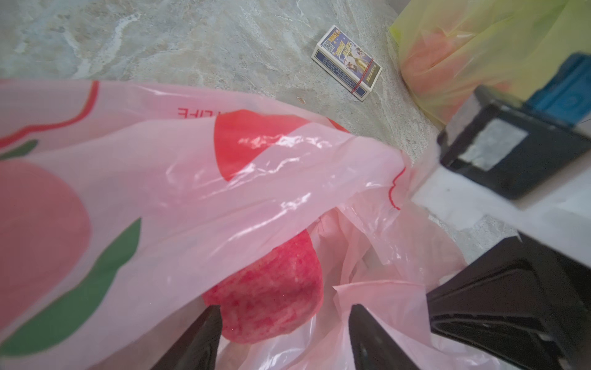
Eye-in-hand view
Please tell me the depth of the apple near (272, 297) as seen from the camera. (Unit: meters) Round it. 0.13
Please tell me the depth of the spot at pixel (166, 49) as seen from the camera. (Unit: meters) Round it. 0.19
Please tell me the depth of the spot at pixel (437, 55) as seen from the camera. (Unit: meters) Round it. 0.28
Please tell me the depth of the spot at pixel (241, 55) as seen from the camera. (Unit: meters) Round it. 0.22
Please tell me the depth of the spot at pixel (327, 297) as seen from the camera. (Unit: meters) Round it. 0.17
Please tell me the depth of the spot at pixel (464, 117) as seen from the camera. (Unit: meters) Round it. 0.08
